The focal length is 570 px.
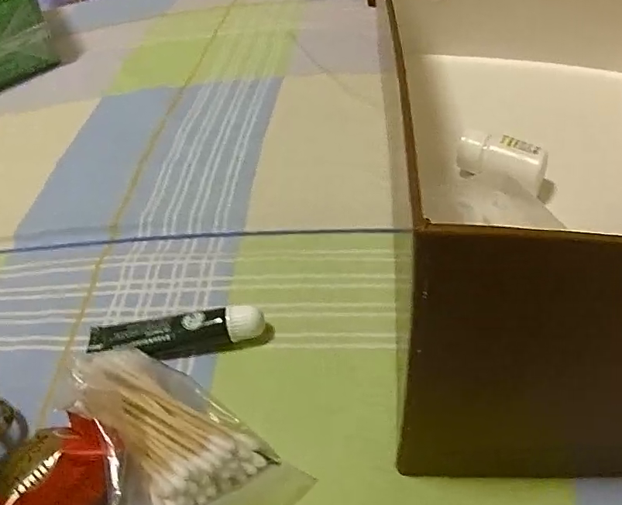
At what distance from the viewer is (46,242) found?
31.6 cm

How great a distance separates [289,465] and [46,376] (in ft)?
0.408

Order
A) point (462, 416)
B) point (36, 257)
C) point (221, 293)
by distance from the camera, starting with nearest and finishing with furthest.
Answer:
point (462, 416)
point (221, 293)
point (36, 257)

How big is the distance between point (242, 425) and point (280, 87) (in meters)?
0.271

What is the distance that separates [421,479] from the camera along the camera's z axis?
0.197 meters

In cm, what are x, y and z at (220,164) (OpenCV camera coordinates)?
(-5.3, -5.4, 34.9)

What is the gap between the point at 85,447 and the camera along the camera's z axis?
179mm

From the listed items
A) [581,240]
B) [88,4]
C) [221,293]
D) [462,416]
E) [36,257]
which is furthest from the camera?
[88,4]

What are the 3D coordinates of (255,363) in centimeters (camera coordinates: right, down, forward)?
(-2.3, 4.7, 24.1)

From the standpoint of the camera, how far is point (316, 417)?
21.9 centimetres

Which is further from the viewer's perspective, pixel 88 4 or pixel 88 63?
pixel 88 4

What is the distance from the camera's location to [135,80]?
0.450 meters

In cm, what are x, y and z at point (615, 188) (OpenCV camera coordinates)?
(18.0, -4.6, 30.9)

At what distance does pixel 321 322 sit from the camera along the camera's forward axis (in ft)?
0.836

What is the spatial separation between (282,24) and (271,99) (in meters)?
0.142

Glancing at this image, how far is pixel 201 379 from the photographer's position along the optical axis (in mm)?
237

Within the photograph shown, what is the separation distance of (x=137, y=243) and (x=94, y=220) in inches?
1.58

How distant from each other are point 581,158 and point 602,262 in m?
0.246

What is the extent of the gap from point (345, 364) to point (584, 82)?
1.025 feet

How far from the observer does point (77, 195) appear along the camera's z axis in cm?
34.3

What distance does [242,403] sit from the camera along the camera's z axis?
0.743 ft

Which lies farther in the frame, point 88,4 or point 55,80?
point 88,4

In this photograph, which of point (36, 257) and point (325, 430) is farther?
point (36, 257)
